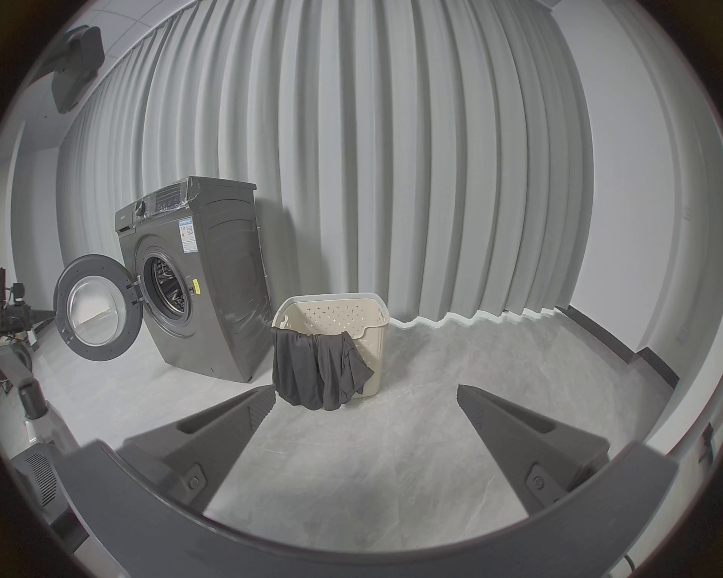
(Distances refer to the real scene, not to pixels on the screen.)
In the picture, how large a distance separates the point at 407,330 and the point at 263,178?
3.918 feet

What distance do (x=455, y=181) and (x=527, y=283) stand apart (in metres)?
0.86

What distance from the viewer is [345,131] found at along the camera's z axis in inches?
31.53

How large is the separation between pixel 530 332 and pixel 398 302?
926mm

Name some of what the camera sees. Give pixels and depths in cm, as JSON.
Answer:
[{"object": "basket", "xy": [332, 315], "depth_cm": 82.4}]

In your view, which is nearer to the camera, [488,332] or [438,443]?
[438,443]

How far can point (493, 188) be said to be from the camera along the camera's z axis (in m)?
0.87

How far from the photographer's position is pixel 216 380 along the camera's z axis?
2.439 feet

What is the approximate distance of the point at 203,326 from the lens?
621 millimetres

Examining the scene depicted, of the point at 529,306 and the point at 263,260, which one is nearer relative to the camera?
the point at 263,260

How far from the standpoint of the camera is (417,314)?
4.036 ft

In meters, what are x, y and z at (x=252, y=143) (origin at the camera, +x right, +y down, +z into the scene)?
(-0.577, -0.767, 0.801)

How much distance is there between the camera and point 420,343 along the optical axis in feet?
3.39

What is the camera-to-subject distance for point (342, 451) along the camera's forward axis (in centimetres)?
51.2

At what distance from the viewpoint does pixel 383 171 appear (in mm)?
885

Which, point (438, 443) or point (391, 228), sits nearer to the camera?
point (438, 443)

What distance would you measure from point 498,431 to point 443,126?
1.22 metres

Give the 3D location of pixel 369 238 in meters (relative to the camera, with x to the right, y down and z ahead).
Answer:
(0.039, -0.267, 1.031)
